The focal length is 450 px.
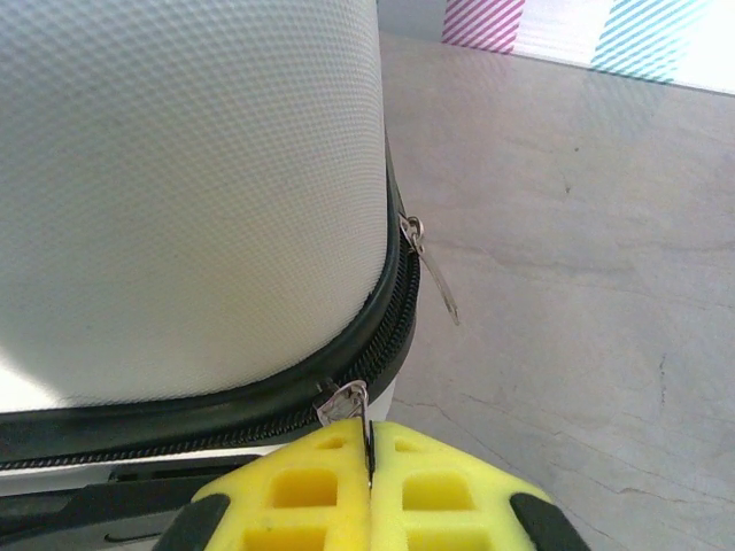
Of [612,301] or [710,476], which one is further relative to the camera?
[612,301]

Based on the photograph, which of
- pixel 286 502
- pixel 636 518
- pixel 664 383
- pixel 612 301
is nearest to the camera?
pixel 286 502

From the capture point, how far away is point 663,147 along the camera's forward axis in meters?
0.398

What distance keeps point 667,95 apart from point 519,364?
0.394 metres

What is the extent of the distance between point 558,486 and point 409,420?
0.073 metres

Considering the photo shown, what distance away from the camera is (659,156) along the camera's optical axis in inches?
15.27

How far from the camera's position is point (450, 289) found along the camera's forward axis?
0.930ft

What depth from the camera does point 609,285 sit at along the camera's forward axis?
0.943 ft

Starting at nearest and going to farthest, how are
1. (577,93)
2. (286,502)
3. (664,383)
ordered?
(286,502) → (664,383) → (577,93)

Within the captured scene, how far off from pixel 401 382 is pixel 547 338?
0.299ft

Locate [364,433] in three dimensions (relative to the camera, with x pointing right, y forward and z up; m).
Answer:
(0.000, 0.084, -0.029)

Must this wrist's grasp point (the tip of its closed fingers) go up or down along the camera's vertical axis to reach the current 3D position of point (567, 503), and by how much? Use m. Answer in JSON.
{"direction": "down", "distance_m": 0.066}

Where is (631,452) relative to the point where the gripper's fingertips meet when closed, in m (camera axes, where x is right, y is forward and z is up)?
(0.128, 0.123, -0.050)

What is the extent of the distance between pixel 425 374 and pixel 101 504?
6.55 inches

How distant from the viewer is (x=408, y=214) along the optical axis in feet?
1.087

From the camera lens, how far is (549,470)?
21.0 cm

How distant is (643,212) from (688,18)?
0.863ft

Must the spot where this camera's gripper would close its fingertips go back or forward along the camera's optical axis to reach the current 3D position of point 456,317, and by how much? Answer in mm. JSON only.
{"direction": "forward", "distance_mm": 172}

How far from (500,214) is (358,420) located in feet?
0.901

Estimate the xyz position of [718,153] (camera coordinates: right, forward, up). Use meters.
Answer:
(0.313, 0.393, 0.109)

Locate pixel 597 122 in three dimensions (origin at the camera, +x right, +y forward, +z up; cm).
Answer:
(22.4, 42.6, 14.7)

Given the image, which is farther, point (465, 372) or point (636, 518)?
point (465, 372)

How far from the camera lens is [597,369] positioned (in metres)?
0.247

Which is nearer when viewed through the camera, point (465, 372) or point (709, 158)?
point (465, 372)

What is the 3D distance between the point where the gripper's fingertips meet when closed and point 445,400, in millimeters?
149

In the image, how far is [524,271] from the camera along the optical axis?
295mm

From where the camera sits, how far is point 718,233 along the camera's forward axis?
1.057ft
